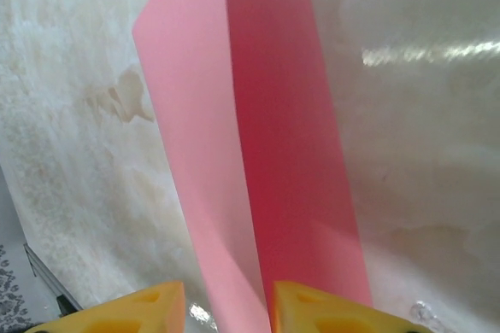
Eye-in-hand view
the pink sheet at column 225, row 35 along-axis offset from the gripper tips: 5cm.
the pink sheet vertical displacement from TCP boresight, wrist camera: Up: 6cm.
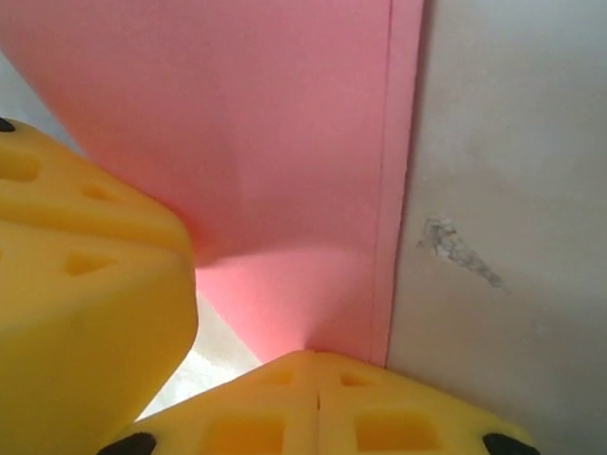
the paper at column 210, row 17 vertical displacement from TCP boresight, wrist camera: Up: 6cm.
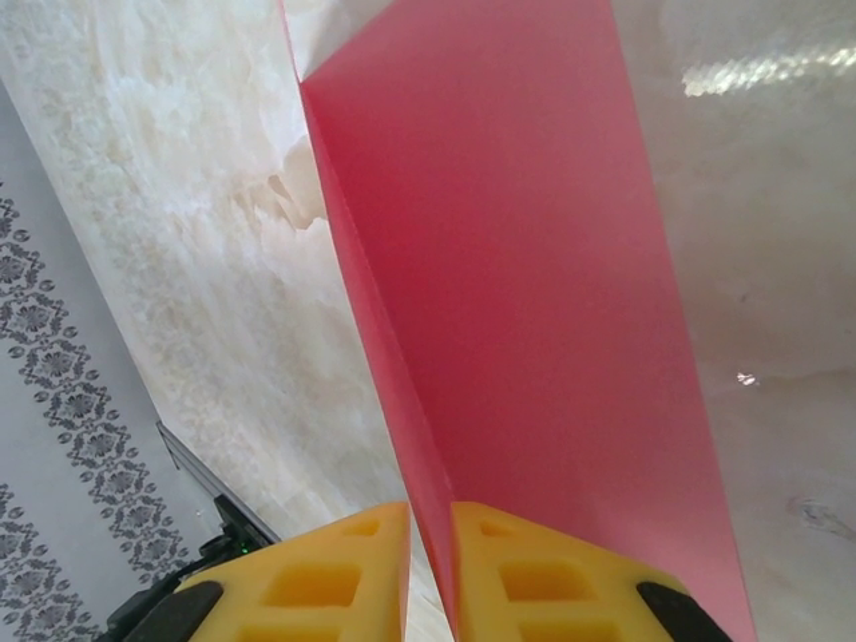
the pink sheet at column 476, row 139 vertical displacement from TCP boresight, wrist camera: Up: 6cm.
